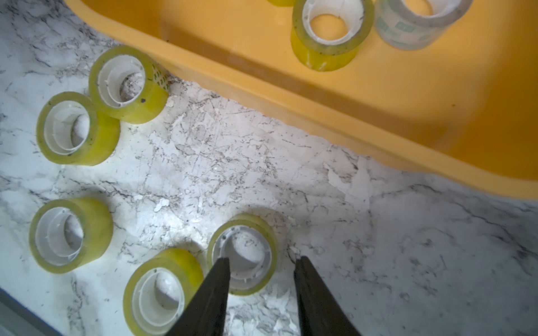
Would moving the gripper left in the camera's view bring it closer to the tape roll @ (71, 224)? yes
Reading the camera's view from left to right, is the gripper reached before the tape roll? no
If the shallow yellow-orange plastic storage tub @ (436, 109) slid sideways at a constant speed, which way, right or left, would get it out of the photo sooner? right
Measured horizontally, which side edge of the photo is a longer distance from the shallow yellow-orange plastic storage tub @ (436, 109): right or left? left
